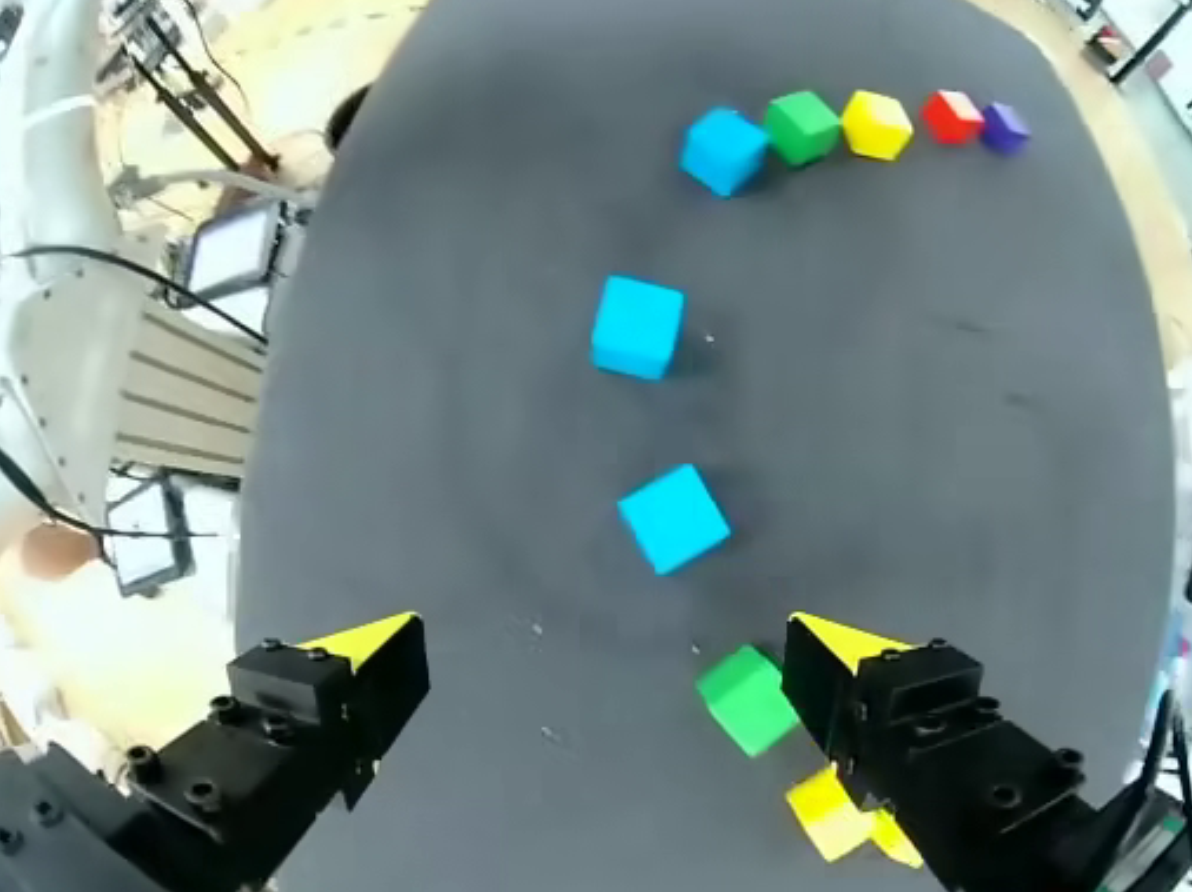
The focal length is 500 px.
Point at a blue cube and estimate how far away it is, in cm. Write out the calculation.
Pixel: (672, 516)
Opposite edges: (653, 483), (696, 556)
Apparent span = sqrt((696 - 653)**2 + (556 - 483)**2) = 85 px
True span ~ 3.1 cm
Depth = focal length * true span / apparent span = 500 * 3.1 / 85 = 18.2 cm
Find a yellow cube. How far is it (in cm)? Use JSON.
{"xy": [877, 128], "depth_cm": 21.2}
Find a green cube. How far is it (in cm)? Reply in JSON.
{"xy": [740, 688], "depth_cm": 16.6}
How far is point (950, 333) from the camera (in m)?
0.22
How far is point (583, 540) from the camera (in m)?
0.20
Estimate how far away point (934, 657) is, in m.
0.07
